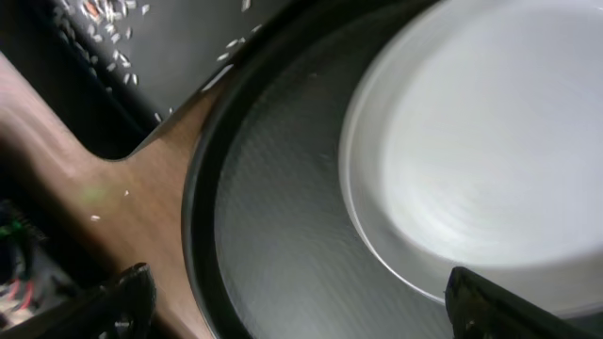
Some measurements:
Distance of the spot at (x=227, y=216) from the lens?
~22.8 cm
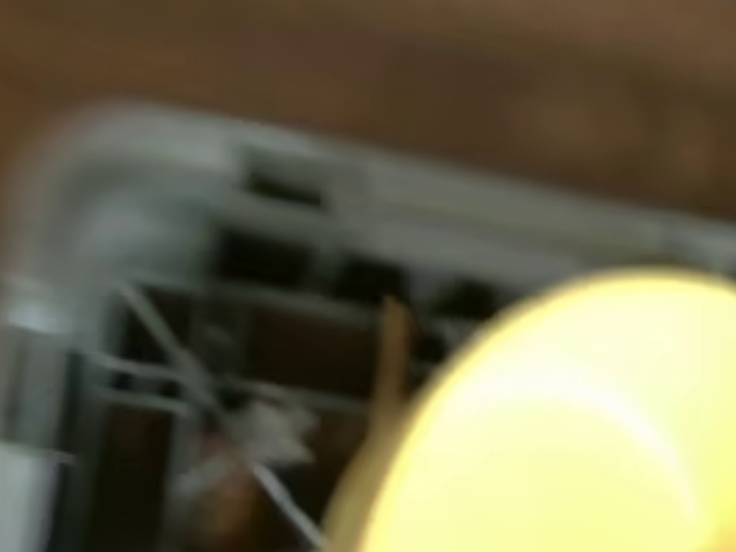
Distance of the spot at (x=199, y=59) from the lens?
~29.3 cm
